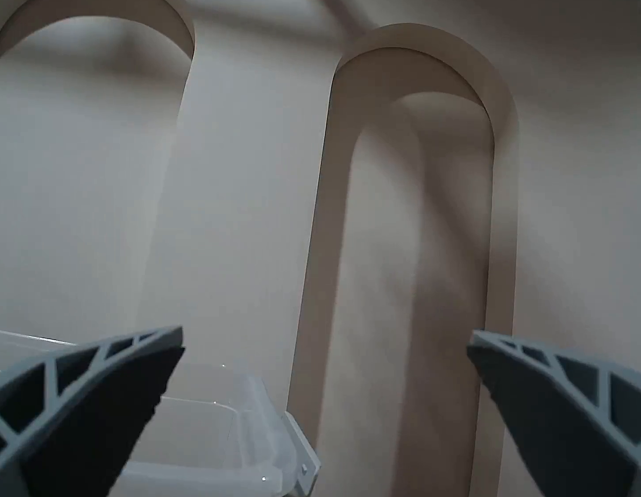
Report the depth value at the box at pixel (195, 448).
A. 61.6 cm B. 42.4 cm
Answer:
B
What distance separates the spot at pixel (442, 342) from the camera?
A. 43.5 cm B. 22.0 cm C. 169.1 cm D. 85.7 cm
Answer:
C
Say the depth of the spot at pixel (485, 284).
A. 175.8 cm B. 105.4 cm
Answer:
A
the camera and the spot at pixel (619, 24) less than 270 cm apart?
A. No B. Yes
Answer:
B
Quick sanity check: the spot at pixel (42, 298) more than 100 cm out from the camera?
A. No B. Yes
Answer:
B
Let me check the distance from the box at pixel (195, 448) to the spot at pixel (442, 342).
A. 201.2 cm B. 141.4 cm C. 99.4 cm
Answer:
B
